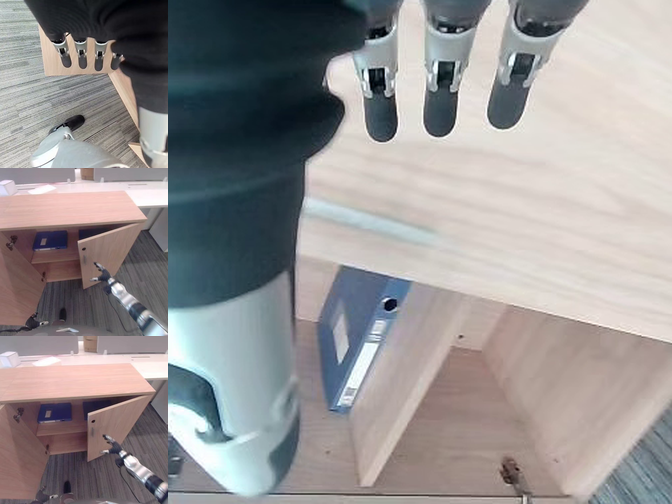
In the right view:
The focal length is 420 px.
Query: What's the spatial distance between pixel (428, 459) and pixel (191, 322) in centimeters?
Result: 60.9 centimeters
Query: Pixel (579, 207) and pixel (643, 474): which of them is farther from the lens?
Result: pixel (643, 474)
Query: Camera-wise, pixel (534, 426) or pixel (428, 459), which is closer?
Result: pixel (428, 459)
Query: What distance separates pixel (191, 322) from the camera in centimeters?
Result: 6.0 centimeters
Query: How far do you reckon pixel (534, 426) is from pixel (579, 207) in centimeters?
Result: 53.5 centimeters
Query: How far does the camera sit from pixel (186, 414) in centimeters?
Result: 6.9 centimeters
